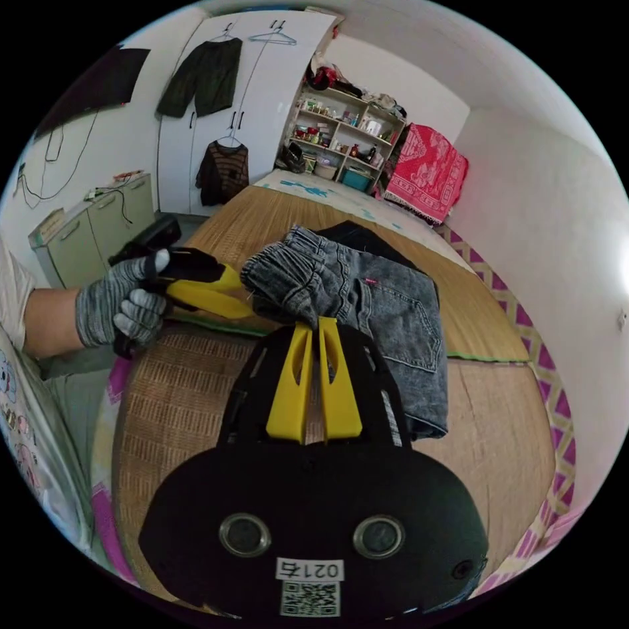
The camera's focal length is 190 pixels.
> I'd like the distance from the camera to the point at (180,449).
18 centimetres
> Quick one: how much further out is the point at (237,264) than the point at (204,368)?
18 centimetres
> Ranking the point at (272,155) and the point at (467,425) by distance from the camera, which comes out farther?
the point at (272,155)
